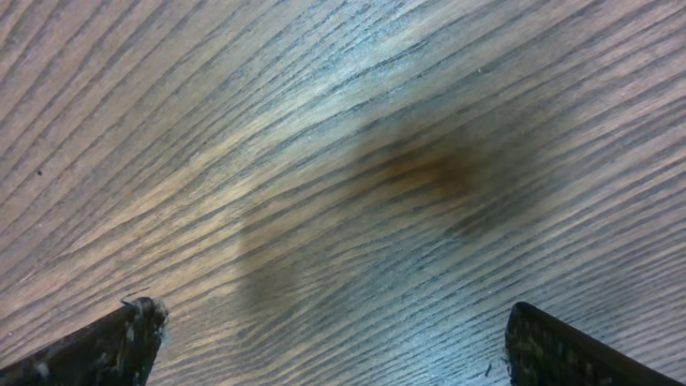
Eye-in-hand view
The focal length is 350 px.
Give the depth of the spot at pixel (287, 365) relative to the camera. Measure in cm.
The depth is 15.5cm.

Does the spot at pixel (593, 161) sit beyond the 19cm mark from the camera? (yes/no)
no

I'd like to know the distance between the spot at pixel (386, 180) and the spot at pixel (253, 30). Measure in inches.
About 2.9in, straight-line.

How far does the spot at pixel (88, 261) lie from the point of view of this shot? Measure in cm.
Around 16.2cm.

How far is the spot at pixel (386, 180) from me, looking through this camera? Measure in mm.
Roughly 130mm from the viewpoint.

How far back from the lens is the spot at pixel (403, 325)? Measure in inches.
Estimated at 5.5in.

